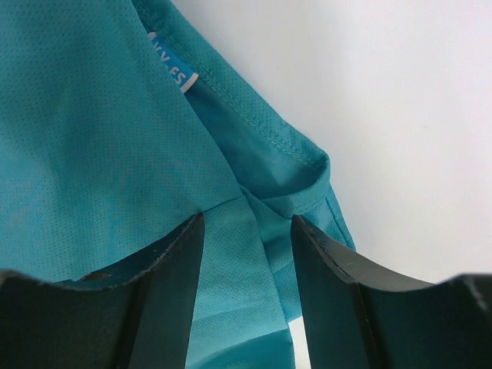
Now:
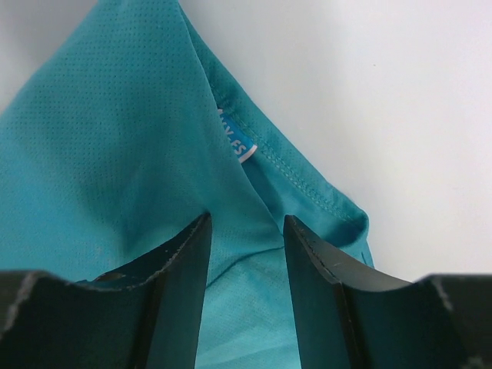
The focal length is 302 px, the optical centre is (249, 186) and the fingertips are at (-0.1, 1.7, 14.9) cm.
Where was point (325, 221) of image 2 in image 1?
[284, 164]
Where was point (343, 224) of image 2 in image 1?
[304, 168]
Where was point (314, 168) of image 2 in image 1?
[266, 103]
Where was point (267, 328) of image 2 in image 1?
[229, 287]
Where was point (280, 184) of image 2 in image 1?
[228, 120]
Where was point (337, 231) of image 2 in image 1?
[298, 175]
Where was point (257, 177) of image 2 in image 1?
[200, 110]
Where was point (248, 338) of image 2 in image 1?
[209, 298]
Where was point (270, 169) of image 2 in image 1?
[216, 102]
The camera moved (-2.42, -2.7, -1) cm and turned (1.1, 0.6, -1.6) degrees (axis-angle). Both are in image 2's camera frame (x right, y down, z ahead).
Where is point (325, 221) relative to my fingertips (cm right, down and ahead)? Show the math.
Same point in image 1: (284, 164)
Lens distortion: small
Without the rotation = (284, 164) rotated by (-1.1, -0.6, 1.6) degrees = (281, 171)
Disparity in y = 171 - 221 = -50 px
Pixels from centre = 171 - 186 = -15 px
Depth = (focal length * move down - pixels from centre * move ahead) / disparity = (302 * (-2.7) - (-15) * (-1)) / (-50) = (-815.4 - 15) / (-50) = -830.4 / (-50) = 16.6 cm
Right of the camera = (x - centre x) * depth / focal length = (325 - 249) * 16.6 / 302 = 4.2 cm
Down from the camera = (y - centre y) * depth / focal length = (221 - 186) * 16.6 / 302 = 1.9 cm
From the fingertips = (right, down, depth) - fingertips = (4.2, 1.9, 16.6) - (-0.1, 1.7, 14.9) = (4.3, 0.2, 1.7) cm
Between the fingers? maybe
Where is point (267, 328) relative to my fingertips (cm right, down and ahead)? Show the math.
Same point in image 1: (229, 287)
Lens distortion: small
Without the rotation = (229, 287) rotated by (-1.1, -0.6, 1.6) degrees = (223, 293)
Disparity in x = 223 - 267 = -44 px
Pixels from centre = 223 - 249 = -26 px
Depth = (focal length * move right - pixels from centre * move ahead) / disparity = (302 * (-2.42) - (-26) * (-1)) / (-44) = (-730.84 - 26) / (-44) = -756.84 / (-44) = 17.2 cm
Right of the camera = (x - centre x) * depth / focal length = (267 - 249) * 17.2 / 302 = 1.0 cm
Down from the camera = (y - centre y) * depth / focal length = (328 - 186) * 17.2 / 302 = 8.1 cm
From the fingertips = (right, down, depth) - fingertips = (1.0, 8.1, 17.2) - (-0.1, 1.7, 14.9) = (1.1, 6.4, 2.3) cm
Between the fingers? no
